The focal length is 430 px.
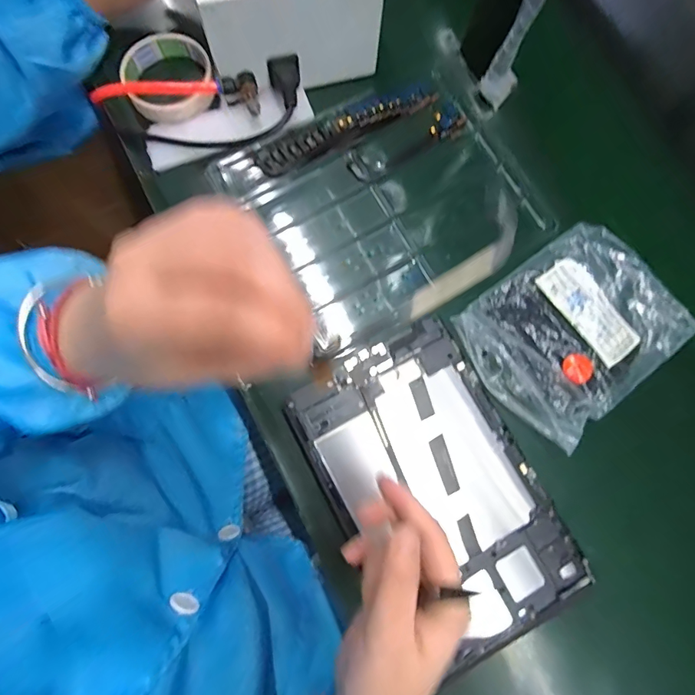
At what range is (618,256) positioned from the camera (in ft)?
1.230

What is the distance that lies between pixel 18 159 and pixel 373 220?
21.66 inches

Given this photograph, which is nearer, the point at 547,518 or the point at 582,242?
the point at 547,518

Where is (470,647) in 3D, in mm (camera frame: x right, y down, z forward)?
(91, 222, 318)

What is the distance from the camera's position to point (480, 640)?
318mm

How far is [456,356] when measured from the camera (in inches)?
14.17

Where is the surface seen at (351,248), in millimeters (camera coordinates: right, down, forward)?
(4, -93, 402)

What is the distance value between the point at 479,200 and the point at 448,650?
0.364 meters

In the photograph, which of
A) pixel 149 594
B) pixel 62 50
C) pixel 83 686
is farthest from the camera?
pixel 62 50

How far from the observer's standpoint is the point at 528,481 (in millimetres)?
343

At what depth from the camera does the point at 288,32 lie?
368 mm

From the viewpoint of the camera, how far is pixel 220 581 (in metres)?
0.324

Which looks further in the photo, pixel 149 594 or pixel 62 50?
pixel 62 50

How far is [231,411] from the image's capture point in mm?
509

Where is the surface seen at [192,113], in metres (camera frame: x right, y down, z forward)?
(-0.150, -0.225, 0.416)

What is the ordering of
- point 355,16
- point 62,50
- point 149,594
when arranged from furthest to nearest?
1. point 62,50
2. point 355,16
3. point 149,594

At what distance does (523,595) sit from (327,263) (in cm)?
31.6

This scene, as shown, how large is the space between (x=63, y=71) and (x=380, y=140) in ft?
1.020

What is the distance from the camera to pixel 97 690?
0.196m

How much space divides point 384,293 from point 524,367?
0.137m

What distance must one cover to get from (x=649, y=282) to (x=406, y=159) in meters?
0.244

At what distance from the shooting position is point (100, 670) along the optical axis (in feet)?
0.658
